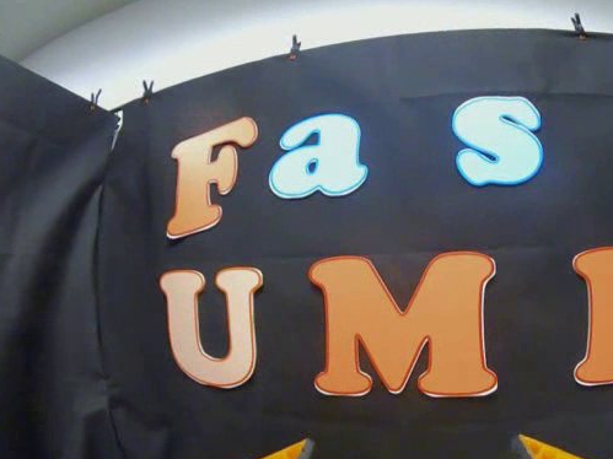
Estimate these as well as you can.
Between the point at (543, 350) and the point at (229, 296), the one that lies farther from the camera is the point at (229, 296).
Of the point at (450, 115) and the point at (531, 399), the one nearer the lens is the point at (531, 399).
The distance between the lens and the point at (409, 346) is 705 millimeters.
The depth at the point at (73, 277) is 1031 millimeters.
The image puts the point at (116, 265) at a depth of 1076 millimeters.
In the real scene, the point at (116, 265) and the point at (229, 296) are separated by 428 millimeters, point to point.
